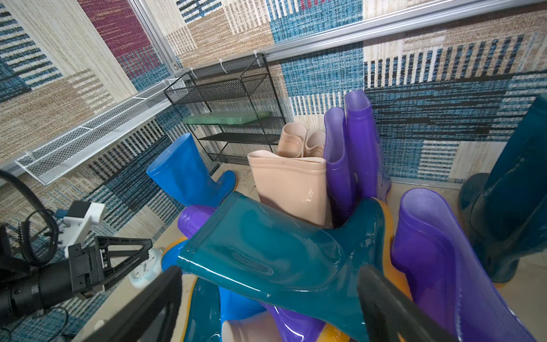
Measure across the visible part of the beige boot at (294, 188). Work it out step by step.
Actual size: about 13.0 cm
Endpoints: (255, 183), (326, 192)
Size in pixels = sqrt((326 - 255)^2 + (192 - 183)^2) = 72 px
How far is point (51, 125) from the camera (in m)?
0.485
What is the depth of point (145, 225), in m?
0.700
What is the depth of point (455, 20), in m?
0.350
